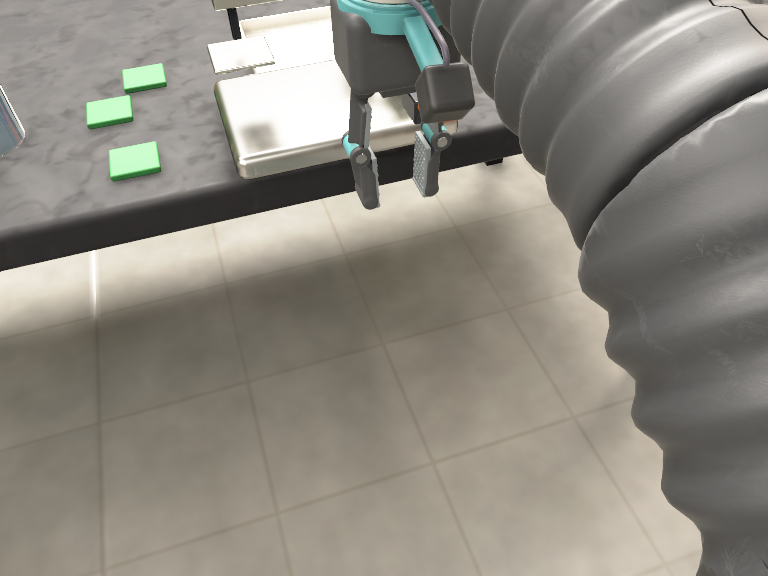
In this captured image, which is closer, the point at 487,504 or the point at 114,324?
the point at 487,504

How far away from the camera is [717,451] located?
0.489ft

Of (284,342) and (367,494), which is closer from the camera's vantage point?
(367,494)

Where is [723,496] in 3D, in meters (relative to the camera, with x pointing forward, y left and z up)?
(0.146, -0.079, -0.048)

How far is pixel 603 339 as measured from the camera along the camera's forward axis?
1381mm

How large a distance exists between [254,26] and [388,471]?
0.80 meters

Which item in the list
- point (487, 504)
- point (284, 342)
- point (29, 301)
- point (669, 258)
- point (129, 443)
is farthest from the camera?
point (29, 301)

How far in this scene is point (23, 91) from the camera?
70.9 centimetres

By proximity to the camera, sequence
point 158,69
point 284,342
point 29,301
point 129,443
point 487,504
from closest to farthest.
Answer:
point 158,69
point 487,504
point 129,443
point 284,342
point 29,301

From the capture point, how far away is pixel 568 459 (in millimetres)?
1190

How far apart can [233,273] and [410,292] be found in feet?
1.43

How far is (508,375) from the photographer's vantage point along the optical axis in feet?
4.34

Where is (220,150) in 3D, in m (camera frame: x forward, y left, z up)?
(0.622, 0.161, 0.136)

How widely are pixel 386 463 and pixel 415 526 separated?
131mm

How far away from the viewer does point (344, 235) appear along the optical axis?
5.342 feet

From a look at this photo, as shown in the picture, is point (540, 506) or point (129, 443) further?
point (129, 443)

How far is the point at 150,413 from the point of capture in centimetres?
127.9

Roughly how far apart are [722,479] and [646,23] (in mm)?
115

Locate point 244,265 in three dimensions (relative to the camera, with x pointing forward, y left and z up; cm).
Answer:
(156.2, 34.6, 5.6)

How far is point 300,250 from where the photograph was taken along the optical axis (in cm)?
159.4

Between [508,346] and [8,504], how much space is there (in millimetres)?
1020

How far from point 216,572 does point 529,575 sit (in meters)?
0.53

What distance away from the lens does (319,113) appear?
61.6 cm
